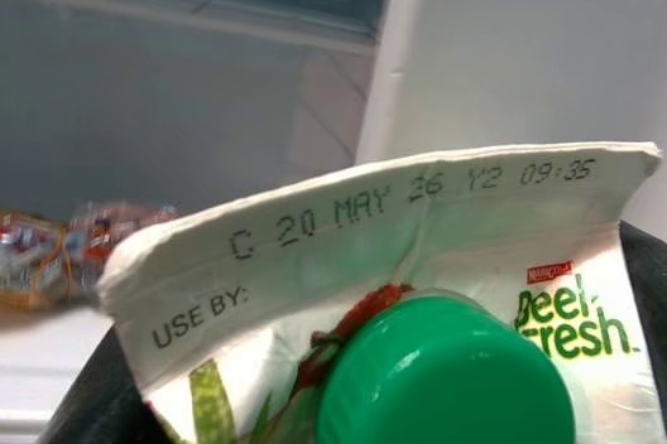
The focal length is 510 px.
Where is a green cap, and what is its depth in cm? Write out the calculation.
Position in the image: (440, 395)
Edge pixels: (325, 388), (565, 388)
Size in pixels = 565 - 325 = 240 px
Actual size ≈ 2.9 cm
Depth = focal length · actual size / size in pixels = 510 · 2.9 / 240 = 6.2 cm
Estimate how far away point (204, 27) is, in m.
0.336
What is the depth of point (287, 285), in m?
0.060
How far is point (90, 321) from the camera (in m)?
0.297
